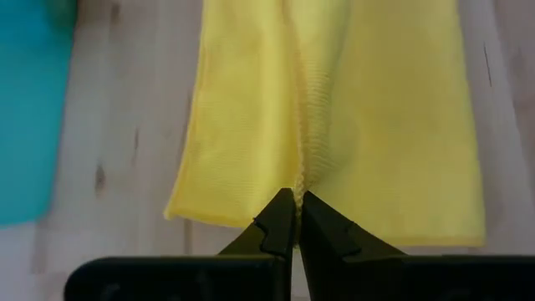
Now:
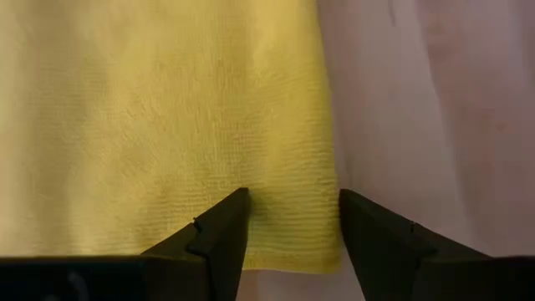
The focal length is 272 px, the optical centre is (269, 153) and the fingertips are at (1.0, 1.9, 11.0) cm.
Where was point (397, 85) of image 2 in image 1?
[500, 128]
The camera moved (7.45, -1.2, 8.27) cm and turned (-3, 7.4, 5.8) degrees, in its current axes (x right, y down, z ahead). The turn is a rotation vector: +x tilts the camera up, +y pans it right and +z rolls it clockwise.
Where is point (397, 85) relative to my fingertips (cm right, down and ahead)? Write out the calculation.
Same point in image 1: (500, 128)
Lens distortion: too large to triangulate
Depth ≈ 11.8 cm
Right of the camera = (x - centre x) × depth / focal length = (397 - 269) × 11.8 / 272 = 5.6 cm
Down from the camera = (y - centre y) × depth / focal length = (85 - 153) × 11.8 / 272 = -3.0 cm
Offset = (right, down, depth) - fingertips = (5.6, -3.0, 11.8) - (1.0, 1.9, 11.0) = (4.6, -4.9, 0.8) cm
Between the fingers? no
